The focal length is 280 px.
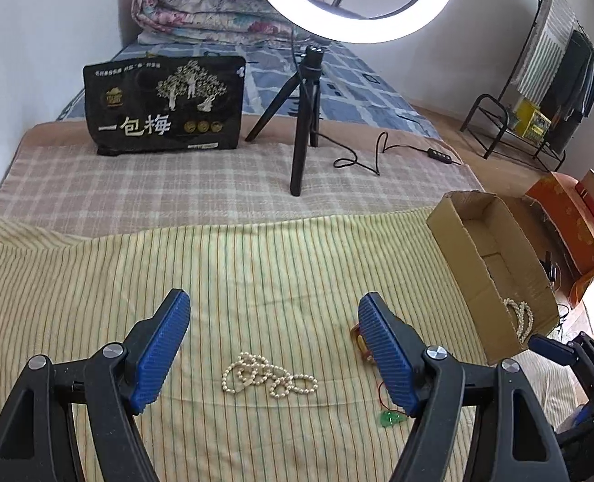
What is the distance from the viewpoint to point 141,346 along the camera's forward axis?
0.071 metres

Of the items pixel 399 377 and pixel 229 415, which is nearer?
pixel 399 377

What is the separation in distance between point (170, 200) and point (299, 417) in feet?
0.938

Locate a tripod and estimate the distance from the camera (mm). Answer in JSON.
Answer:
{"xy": [307, 115], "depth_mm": 344}

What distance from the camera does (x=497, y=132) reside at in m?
1.903

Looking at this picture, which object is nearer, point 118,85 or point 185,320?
point 185,320

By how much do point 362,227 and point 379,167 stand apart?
174 mm

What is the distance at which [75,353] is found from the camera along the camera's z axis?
0.613 feet

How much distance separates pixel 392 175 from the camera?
476mm

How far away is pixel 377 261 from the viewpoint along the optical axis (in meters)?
0.345

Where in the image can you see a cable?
(376, 159)

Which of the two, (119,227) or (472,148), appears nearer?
(119,227)

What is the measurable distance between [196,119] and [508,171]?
2100 millimetres

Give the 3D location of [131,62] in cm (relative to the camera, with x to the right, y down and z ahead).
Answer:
(-21.5, -23.4, 26.8)

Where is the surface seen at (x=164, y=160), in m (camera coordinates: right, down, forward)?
(-0.192, -0.116, 0.366)

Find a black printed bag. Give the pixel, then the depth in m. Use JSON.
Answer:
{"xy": [165, 104], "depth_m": 0.326}

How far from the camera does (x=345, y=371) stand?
25.4 cm

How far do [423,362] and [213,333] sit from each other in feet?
0.697

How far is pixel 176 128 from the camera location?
0.353 meters

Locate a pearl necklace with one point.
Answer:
[267, 374]

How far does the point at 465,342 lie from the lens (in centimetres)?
30.1
